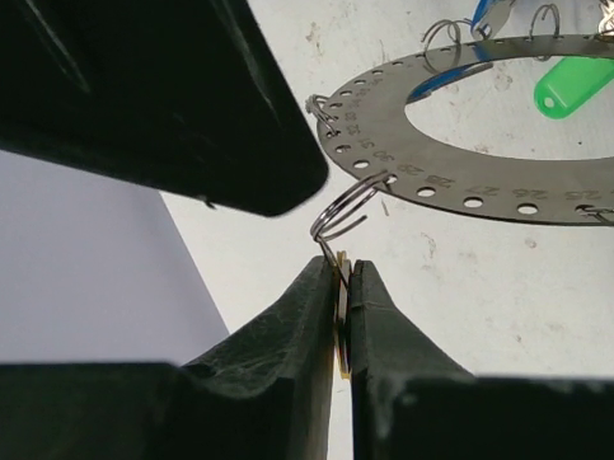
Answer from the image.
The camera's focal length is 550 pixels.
Range to point (x=350, y=12)? Round it.
Answer:
Roughly 32 cm.
The green-headed key at (x=579, y=84) and point (x=350, y=12): distance? Round it.
Answer:
Roughly 14 cm.
Between point (x=19, y=300) and point (x=61, y=48), how far is it? Round it.
Answer:
Roughly 61 cm.
Depth reading at the green-headed key at (x=579, y=84)? Round it.
Answer:
Roughly 23 cm.
As seen in the photo, which lies farther from the camera: point (x=215, y=45) or point (x=19, y=300)?
Answer:
Point (x=19, y=300).
Straight-line distance, point (x=299, y=139) to point (x=207, y=449)? Round it.
Answer:
Roughly 5 cm.
What's the distance from my viewpoint to point (x=207, y=449)? Round it.
Answer:
Roughly 5 cm.
Tell me the distance from the viewpoint to point (x=61, y=48). Round it.
Answer:
Roughly 7 cm.
